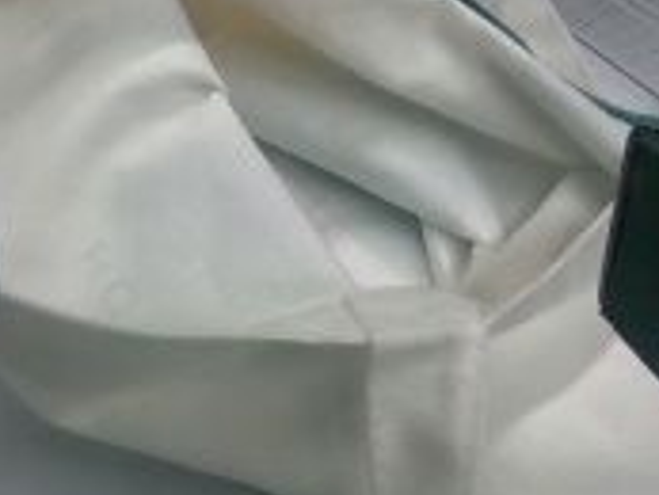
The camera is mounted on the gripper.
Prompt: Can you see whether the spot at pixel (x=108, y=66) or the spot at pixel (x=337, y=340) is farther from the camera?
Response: spot at pixel (x=108, y=66)

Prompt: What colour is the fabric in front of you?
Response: The fabric is off-white.

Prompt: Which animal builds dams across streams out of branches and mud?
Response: Beavers build dams out of branches and mud.

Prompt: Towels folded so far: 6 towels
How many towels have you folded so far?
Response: I have folded 6 towels so far.

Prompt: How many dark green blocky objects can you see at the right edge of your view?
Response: Just one

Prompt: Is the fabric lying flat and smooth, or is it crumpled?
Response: Crumpled, with folds

